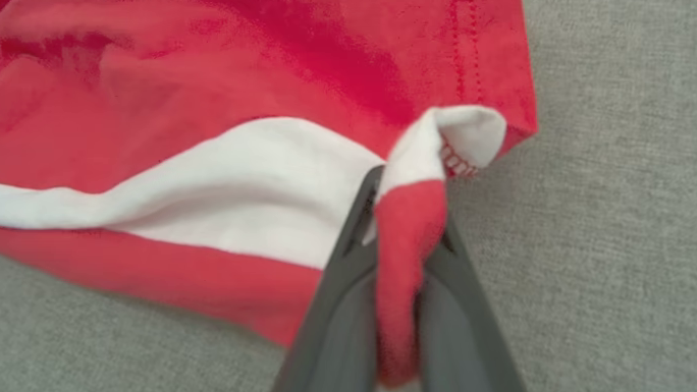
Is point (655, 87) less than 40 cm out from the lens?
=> Yes
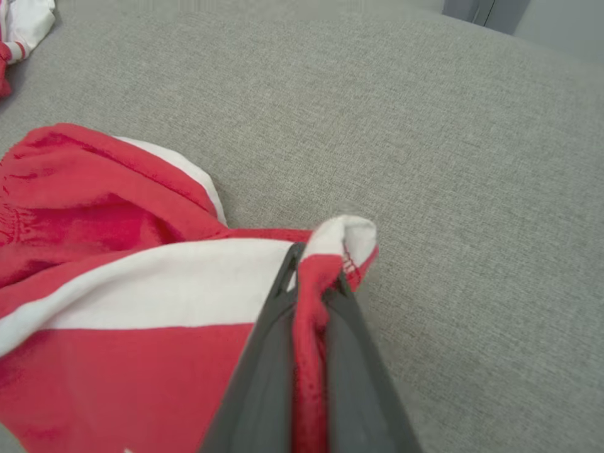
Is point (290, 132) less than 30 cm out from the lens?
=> Yes
